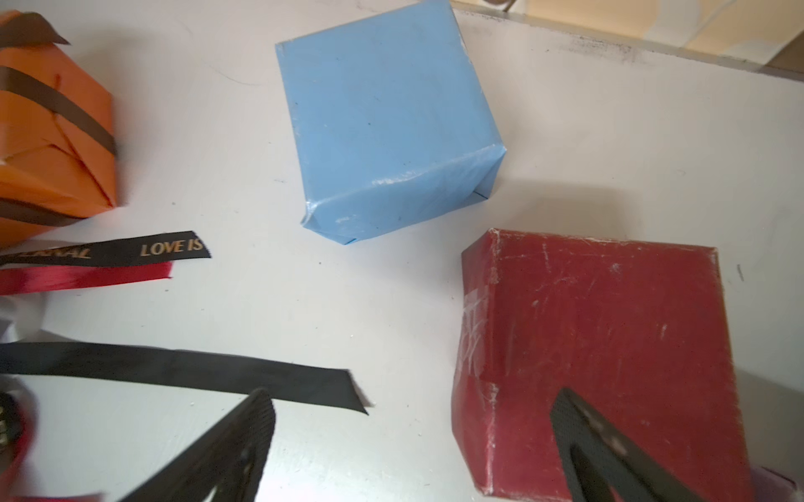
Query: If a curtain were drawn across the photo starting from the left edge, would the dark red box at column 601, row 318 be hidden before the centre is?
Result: no
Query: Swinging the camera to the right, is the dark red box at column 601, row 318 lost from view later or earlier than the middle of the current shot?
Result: later
